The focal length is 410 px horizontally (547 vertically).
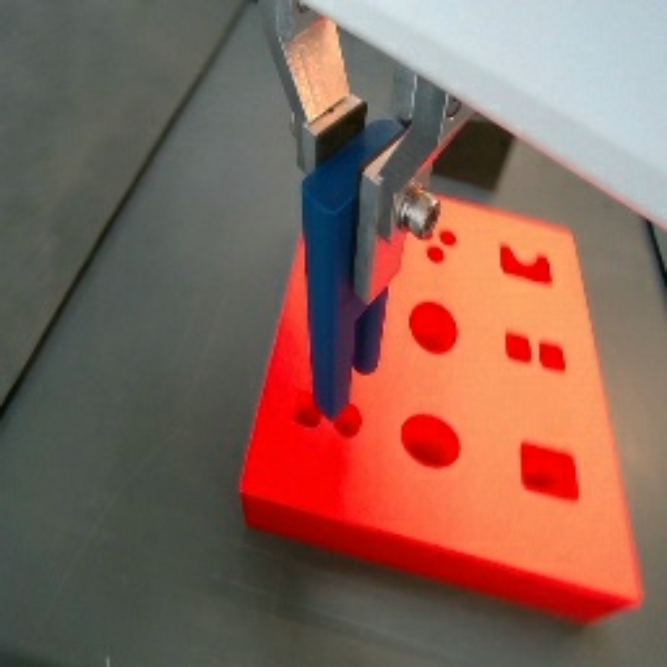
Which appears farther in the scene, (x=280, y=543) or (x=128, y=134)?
(x=128, y=134)

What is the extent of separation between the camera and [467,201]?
439 mm

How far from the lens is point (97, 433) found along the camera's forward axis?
0.948ft

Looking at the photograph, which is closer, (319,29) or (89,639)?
(319,29)

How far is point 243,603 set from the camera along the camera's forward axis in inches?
9.80

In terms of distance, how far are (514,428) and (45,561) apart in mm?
302

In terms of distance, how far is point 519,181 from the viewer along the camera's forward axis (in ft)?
1.516

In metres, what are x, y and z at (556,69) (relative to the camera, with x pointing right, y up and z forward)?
(0.036, 0.031, 0.062)

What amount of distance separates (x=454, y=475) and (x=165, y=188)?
338 millimetres

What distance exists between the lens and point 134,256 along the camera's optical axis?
1.202 ft

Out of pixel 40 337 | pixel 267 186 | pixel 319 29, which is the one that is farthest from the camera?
pixel 267 186

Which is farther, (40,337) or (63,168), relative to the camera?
(63,168)

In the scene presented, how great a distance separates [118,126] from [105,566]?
1.006 ft

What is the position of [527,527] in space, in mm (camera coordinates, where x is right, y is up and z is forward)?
(117, -83, 234)

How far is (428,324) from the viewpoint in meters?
0.316

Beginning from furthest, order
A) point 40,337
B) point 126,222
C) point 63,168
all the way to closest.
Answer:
point 126,222, point 63,168, point 40,337

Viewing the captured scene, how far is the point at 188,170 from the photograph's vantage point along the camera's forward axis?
1.392 feet

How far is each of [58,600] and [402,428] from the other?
0.731ft

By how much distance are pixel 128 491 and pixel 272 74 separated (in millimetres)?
419

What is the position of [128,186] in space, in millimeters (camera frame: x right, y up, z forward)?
(-193, 110, 397)

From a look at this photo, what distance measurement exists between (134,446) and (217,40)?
44.1cm

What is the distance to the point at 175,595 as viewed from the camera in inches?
9.76

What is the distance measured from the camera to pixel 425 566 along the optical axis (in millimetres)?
250
